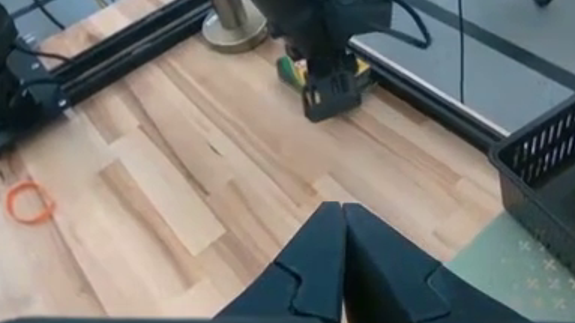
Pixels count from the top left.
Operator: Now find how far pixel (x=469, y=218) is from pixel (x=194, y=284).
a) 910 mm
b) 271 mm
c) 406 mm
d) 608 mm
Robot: b
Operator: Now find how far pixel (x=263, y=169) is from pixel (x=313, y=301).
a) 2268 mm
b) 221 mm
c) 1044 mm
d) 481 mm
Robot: d
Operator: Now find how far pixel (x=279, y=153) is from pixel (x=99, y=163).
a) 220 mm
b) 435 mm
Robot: a
